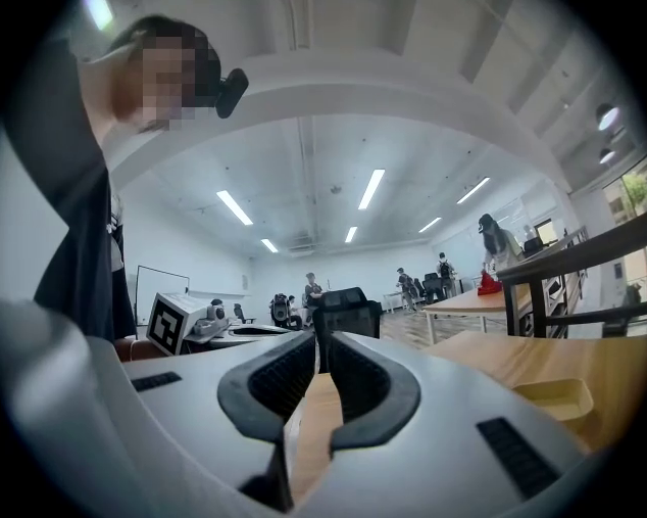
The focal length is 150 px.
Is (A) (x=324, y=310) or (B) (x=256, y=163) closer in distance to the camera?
(A) (x=324, y=310)

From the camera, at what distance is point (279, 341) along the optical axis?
8.1 centimetres

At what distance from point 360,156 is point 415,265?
4379 millimetres

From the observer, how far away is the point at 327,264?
5739 mm

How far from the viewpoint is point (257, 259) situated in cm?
603.9

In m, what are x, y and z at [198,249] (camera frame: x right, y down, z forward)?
(-3.228, -0.225, 3.328)

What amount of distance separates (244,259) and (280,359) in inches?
250.68

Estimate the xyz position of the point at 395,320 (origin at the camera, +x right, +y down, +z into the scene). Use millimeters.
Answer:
(2115, 1810, 4132)

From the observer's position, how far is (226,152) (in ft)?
6.561

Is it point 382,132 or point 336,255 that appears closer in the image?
point 382,132

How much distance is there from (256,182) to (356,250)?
4184 mm

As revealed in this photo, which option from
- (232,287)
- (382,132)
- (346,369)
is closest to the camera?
(346,369)

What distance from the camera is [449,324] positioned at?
2581 millimetres

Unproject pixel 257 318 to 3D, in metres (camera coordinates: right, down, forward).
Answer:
(-2.409, 2.180, 5.203)

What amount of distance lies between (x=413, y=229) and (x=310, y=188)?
4615 millimetres

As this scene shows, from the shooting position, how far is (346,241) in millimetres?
5643

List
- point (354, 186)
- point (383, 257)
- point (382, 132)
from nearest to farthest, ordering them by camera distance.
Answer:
point (382, 132) < point (354, 186) < point (383, 257)

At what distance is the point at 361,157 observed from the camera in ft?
9.106

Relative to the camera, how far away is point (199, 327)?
0.149m

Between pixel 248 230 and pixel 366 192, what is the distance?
353.7 centimetres

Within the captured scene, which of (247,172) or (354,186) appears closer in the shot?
(247,172)

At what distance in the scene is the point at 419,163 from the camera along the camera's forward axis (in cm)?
298.8

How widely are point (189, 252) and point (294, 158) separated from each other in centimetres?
321.2
